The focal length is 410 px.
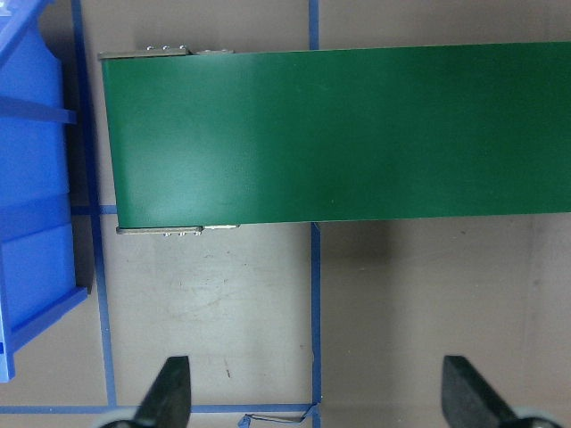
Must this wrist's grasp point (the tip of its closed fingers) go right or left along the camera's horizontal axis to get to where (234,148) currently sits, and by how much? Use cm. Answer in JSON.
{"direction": "left", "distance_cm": 6.0}

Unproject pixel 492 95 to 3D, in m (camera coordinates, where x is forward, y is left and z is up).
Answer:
(0.352, -0.173, 0.100)

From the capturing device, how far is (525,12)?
40.4cm

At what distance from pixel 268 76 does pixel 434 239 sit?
0.801 ft

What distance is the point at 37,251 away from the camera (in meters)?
0.371

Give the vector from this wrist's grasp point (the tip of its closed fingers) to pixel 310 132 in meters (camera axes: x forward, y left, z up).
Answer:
(0.198, -0.007, 0.129)

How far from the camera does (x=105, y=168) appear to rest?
0.431 m

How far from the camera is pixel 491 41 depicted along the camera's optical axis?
0.409 metres

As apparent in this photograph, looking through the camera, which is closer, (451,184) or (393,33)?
(451,184)

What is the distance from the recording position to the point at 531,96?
1.154 ft

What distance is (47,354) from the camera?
46.5 cm

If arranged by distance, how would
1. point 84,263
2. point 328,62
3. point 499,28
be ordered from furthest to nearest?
point 84,263, point 499,28, point 328,62

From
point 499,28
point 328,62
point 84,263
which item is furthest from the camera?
point 84,263

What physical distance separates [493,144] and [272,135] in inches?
7.58

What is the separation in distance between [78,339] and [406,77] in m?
0.438

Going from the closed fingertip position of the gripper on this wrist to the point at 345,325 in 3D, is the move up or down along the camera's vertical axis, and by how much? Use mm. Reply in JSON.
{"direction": "down", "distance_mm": 66}

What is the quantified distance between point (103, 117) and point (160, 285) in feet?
0.612

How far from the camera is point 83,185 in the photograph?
0.434 m

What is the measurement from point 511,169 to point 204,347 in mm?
360

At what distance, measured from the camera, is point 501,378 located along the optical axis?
0.469 m

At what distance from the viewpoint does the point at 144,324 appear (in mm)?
459

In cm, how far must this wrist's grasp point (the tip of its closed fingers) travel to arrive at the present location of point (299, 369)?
32.8

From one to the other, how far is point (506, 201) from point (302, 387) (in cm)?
29.3

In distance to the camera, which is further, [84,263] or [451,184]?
[84,263]

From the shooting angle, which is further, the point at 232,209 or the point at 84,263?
the point at 84,263

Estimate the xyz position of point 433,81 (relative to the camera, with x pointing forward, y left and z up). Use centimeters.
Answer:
(35.1, -12.2, 11.2)

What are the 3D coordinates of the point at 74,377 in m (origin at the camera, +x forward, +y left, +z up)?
(0.469, 0.245, -0.188)
